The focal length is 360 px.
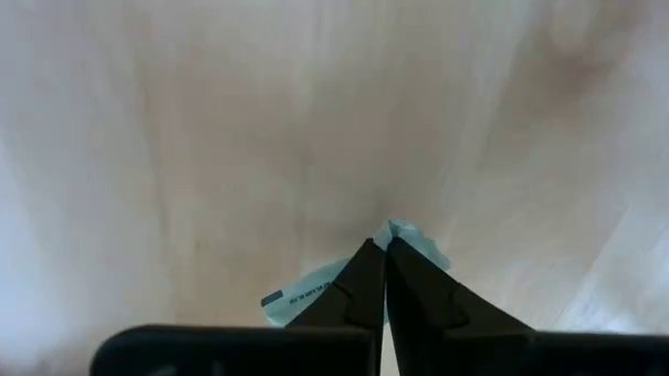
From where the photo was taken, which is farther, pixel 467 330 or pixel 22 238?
pixel 22 238

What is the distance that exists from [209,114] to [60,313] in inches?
4.44

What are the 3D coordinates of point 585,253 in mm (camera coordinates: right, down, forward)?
(77, 20, 108)

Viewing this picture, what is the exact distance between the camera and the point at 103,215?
0.12 metres

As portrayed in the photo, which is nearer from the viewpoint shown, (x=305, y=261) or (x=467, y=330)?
(x=467, y=330)

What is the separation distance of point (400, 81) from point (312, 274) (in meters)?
0.07

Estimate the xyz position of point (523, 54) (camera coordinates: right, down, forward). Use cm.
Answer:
(4.5, -3.2, 8.4)

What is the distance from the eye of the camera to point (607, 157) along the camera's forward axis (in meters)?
0.09

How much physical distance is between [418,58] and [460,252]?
61 mm

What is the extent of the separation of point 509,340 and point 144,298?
13.7 centimetres

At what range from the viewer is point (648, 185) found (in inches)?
3.79

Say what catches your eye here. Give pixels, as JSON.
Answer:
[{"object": "packet", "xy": [312, 293]}]

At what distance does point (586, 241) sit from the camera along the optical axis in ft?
0.35

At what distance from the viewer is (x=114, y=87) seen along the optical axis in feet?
0.32

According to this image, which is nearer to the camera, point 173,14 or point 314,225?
point 173,14

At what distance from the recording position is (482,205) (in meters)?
0.10

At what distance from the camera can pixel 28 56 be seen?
0.10m

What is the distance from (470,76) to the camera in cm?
8.8
